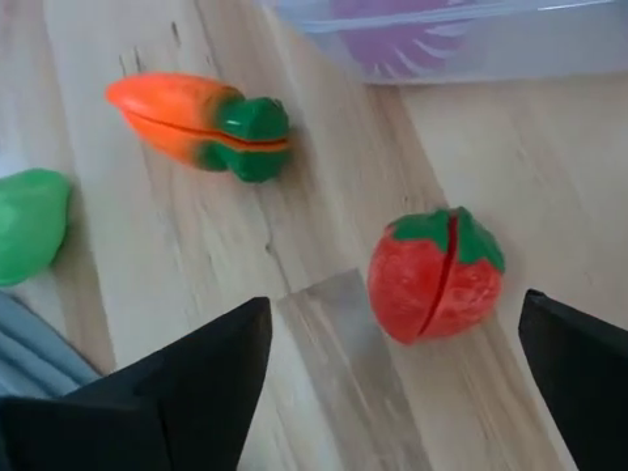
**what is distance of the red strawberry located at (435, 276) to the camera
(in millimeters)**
127 millimeters.

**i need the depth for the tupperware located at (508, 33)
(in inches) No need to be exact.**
5 inches.

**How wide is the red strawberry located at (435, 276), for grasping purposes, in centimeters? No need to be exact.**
4 centimeters.

